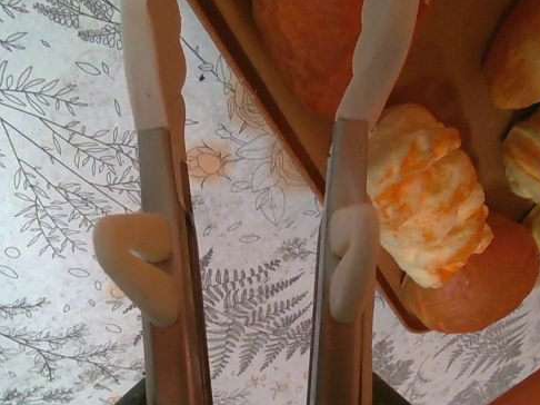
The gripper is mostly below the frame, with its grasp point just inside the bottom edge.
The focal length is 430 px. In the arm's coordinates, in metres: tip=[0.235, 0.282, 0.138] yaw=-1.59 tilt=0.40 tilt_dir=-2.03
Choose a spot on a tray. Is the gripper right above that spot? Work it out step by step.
Tray: pixel (441, 78)
Going straight down, the gripper lands at: (149, 162)
Error right in the picture ≈ 0.151 m
Error up in the picture ≈ 0.021 m
Picture right, in the arm's axes = (cos(yaw), sin(yaw)) = (cos(-1.59), sin(-1.59)) = (-0.019, -1.000)
Picture up, in the arm's axes = (-sin(yaw), cos(yaw)) = (1.000, -0.019)
Move = error right × picture right + error up × picture up = 0.151 × (-0.019, -1.000) + 0.021 × (1.000, -0.019) = (0.018, -0.151) m
Target = tip + move = (0.235, 0.282) + (0.018, -0.151) = (0.253, 0.131) m
Distance to move = √(0.018² + (-0.151)²) = 0.152 m
Lined up (within 0.02 m)? 0.152 ≥ 0.02, so no
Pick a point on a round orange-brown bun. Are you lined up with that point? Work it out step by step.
Round orange-brown bun: pixel (498, 276)
Going straight down, the gripper lands at: (149, 162)
Error right in the picture ≈ 0.191 m
Error up in the picture ≈ -0.090 m
Picture right, in the arm's axes = (cos(yaw), sin(yaw)) = (cos(-1.59), sin(-1.59)) = (-0.019, -1.000)
Picture up, in the arm's axes = (-sin(yaw), cos(yaw)) = (1.000, -0.019)
Move = error right × picture right + error up × picture up = 0.191 × (-0.019, -1.000) + (-0.090) × (1.000, -0.019) = (-0.094, -0.189) m
Target = tip + move = (0.235, 0.282) + (-0.094, -0.189) = (0.141, 0.093) m
Distance to move = √((-0.094)² + (-0.189)²) = 0.211 m
Lined up (within 0.02 m)? 0.211 ≥ 0.02, so no
